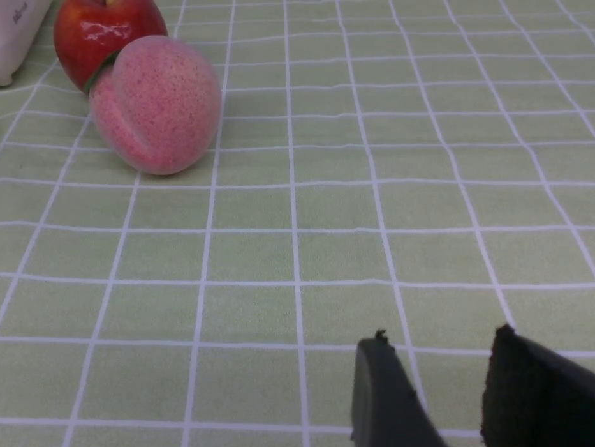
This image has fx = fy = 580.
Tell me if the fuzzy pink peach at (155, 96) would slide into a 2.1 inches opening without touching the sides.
no
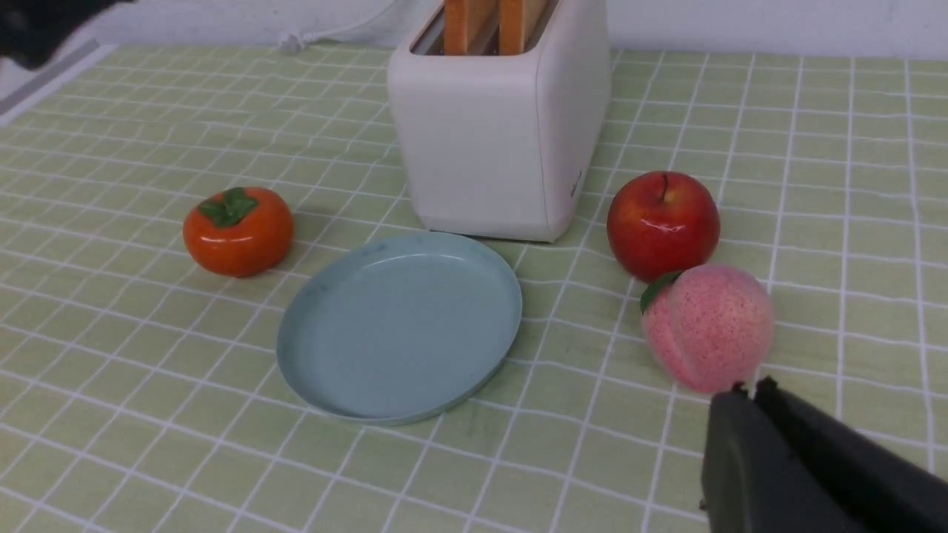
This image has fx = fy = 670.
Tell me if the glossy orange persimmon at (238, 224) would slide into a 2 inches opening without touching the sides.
no
